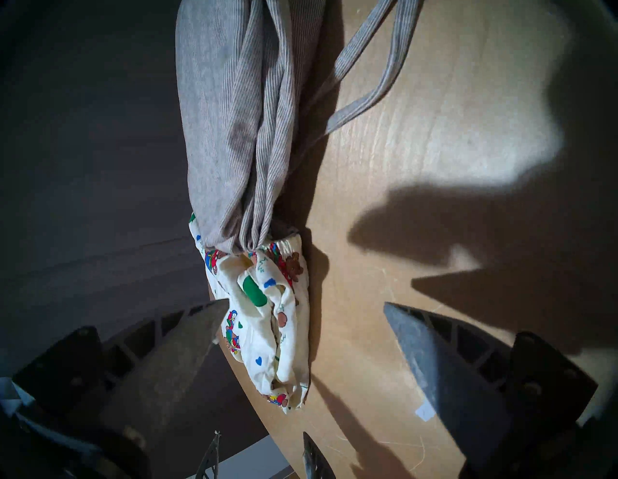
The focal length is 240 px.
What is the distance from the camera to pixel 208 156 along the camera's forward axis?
0.634ft

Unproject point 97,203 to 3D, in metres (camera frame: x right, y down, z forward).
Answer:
(-0.742, -0.121, 0.731)

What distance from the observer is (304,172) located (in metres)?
0.186

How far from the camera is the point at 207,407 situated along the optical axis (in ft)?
5.416

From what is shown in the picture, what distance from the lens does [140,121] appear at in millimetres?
700

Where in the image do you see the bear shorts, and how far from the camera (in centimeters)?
(268, 318), 19.4 centimeters

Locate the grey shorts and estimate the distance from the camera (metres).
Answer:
(227, 117), 0.135 metres

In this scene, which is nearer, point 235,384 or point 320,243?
point 320,243

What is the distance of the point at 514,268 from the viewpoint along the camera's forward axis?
0.289ft

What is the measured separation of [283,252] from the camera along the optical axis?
0.188 m

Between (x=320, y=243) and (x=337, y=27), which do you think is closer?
(x=337, y=27)

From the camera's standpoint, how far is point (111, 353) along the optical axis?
0.055 m

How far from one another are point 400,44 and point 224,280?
0.204 meters

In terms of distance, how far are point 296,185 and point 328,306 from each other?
0.107m

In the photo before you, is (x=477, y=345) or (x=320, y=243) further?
(x=320, y=243)

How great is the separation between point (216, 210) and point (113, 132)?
2.650 feet

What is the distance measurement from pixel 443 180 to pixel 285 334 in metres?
0.166

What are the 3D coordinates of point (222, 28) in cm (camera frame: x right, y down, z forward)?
(-4.8, -12.1, 11.6)

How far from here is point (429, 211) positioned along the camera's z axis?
4.51 inches
